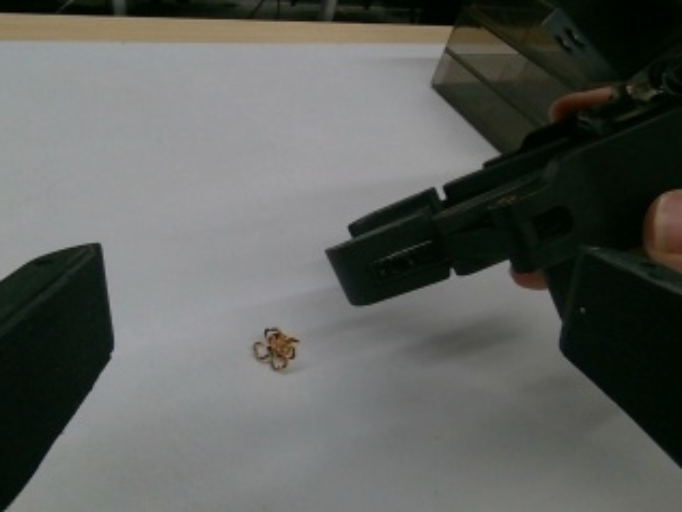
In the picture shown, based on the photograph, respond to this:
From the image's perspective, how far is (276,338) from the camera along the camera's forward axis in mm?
206

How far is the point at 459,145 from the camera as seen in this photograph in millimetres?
366

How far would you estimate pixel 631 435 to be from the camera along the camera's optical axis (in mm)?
225

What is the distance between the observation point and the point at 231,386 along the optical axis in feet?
0.611

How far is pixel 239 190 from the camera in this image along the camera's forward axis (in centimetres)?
26.6

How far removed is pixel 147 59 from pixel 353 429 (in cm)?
30.2

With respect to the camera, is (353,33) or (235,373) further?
(353,33)

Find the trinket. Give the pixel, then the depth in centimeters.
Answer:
(276, 347), 20.3 centimeters

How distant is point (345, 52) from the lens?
0.427 m

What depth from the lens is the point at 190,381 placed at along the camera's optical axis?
0.599ft

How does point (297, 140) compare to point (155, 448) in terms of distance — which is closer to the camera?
point (155, 448)

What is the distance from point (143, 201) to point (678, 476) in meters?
0.284

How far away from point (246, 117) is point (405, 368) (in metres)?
0.203

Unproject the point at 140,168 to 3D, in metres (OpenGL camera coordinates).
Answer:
(-0.113, 0.049, -0.256)

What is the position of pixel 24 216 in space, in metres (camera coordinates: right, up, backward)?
(-0.152, 0.019, -0.213)

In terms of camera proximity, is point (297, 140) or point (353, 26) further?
point (353, 26)

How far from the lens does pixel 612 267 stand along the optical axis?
8.5cm
